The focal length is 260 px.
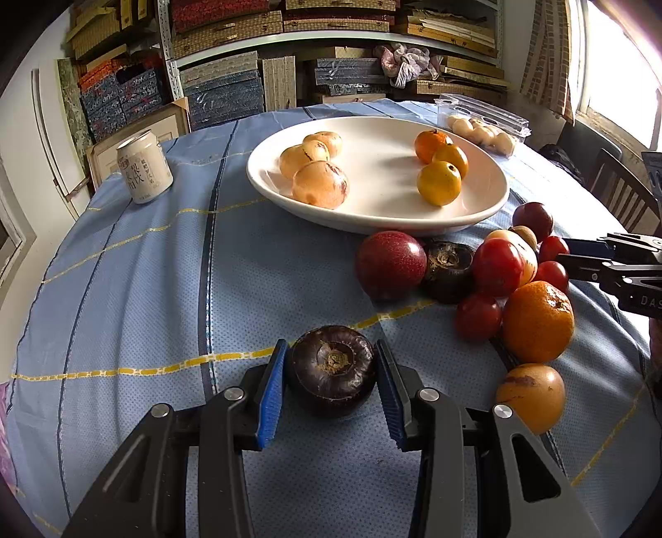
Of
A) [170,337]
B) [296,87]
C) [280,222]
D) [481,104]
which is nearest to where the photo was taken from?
[170,337]

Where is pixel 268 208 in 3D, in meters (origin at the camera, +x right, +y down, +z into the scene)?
(-0.058, -0.066, 0.217)

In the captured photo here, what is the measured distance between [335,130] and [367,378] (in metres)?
0.31

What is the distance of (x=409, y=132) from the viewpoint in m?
0.29

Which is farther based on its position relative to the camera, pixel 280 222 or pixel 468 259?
pixel 280 222

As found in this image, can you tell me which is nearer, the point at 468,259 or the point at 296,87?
the point at 468,259

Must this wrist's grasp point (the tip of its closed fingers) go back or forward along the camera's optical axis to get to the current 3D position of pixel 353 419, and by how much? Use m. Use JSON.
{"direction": "back", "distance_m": 0.024}

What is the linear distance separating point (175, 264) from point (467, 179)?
28.9cm

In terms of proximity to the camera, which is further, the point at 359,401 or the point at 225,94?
the point at 225,94

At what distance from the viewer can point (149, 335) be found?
13.7 cm

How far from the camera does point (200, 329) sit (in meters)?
0.14

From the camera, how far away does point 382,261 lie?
127 millimetres

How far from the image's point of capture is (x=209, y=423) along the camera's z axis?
60 mm

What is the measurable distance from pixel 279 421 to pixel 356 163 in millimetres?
252

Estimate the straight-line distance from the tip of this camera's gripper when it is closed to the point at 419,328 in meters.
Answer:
0.05

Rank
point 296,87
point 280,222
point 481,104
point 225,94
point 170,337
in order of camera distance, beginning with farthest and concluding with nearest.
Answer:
point 296,87
point 225,94
point 481,104
point 280,222
point 170,337

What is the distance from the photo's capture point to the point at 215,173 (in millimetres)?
286

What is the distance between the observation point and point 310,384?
9.9 cm

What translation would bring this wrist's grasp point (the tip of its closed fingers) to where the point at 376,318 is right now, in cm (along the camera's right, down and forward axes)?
(2.5, -1.4, 1.1)

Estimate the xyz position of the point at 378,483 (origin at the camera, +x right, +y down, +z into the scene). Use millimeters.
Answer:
(20, 89, 85)

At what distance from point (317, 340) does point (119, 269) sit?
8.49 inches

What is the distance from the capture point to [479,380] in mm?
112

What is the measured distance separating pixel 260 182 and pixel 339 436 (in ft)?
0.58

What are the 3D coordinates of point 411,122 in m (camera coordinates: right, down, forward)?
(0.107, -0.219, 0.288)

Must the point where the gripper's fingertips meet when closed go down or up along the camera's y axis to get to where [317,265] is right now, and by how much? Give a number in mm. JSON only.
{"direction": "up", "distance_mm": 45}

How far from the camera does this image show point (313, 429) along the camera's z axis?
0.10 m

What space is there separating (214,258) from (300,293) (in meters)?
0.08
